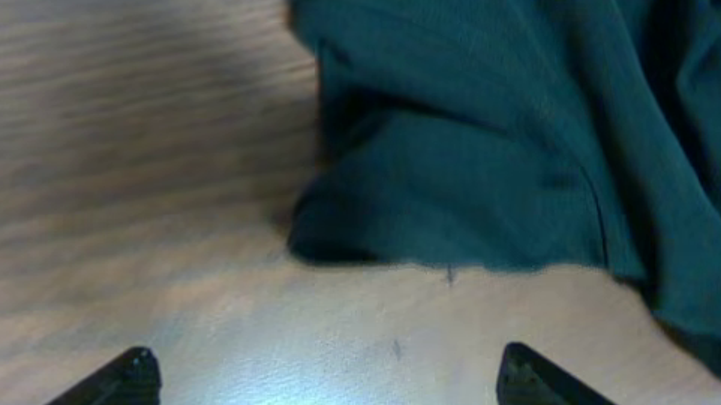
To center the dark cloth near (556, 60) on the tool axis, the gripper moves 99 millimetres right and 35 millimetres up.
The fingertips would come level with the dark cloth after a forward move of 135 millimetres.
